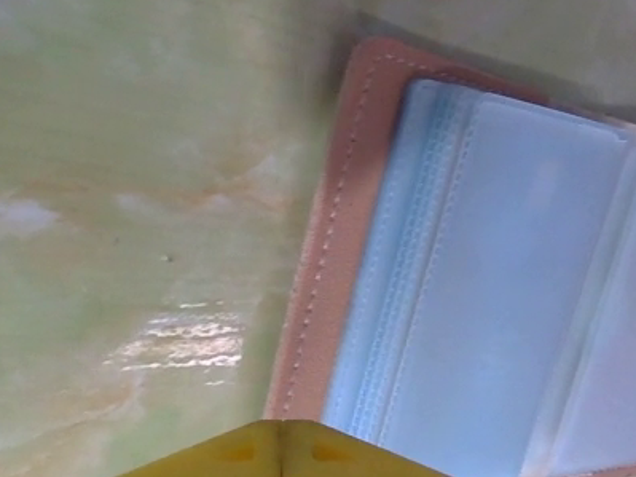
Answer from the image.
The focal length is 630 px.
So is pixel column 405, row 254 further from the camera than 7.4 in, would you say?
no
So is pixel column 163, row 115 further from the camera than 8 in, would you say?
no
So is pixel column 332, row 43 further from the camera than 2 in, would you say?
yes
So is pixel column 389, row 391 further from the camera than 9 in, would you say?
no
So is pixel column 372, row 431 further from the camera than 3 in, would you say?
yes
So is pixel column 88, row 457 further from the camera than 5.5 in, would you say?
no
